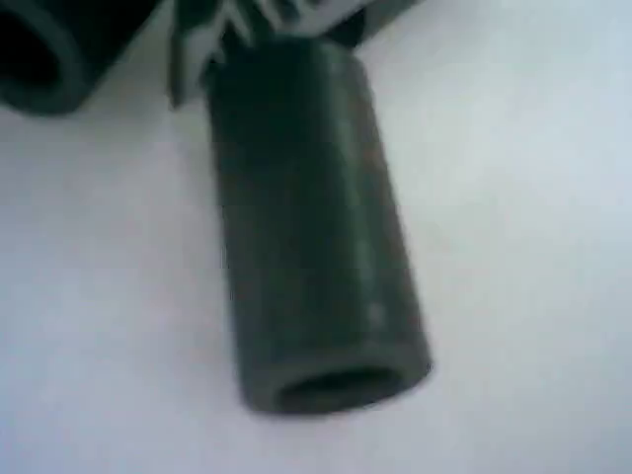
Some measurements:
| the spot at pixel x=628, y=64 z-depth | 11.2cm |
